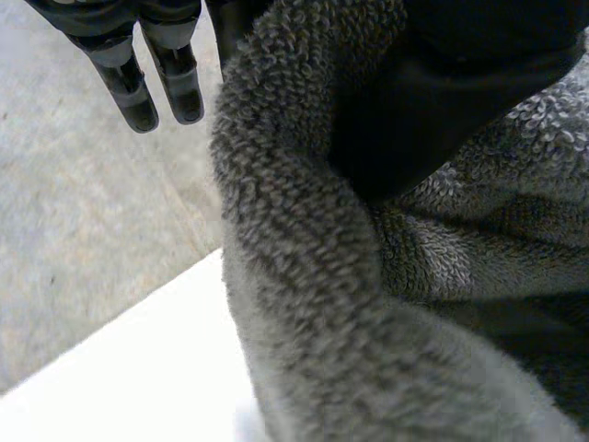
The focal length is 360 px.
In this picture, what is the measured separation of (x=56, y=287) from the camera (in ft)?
1.686

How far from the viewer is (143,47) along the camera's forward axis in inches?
22.11

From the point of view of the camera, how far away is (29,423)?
15.50 inches

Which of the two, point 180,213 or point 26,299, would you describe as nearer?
point 26,299

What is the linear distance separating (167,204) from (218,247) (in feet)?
0.374

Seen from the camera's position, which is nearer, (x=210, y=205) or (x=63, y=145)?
(x=63, y=145)

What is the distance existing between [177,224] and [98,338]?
205 millimetres

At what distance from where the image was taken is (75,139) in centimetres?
52.0

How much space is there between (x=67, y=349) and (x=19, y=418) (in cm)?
11.9

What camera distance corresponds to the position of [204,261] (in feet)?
2.004

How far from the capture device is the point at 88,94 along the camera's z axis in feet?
1.726

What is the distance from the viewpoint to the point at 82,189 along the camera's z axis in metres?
0.527

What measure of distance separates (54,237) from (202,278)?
0.214 meters

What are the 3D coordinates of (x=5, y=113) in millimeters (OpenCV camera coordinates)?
(-385, -147, 477)

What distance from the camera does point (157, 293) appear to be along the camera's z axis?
57.2cm

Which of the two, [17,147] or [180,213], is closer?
[17,147]

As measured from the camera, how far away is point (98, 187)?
0.539 metres

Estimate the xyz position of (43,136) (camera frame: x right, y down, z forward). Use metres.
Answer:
(-0.351, -0.122, 0.500)

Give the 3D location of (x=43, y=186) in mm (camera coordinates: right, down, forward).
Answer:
(-353, -53, 502)

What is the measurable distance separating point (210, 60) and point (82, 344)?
19.57 inches

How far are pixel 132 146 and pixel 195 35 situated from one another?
221 millimetres
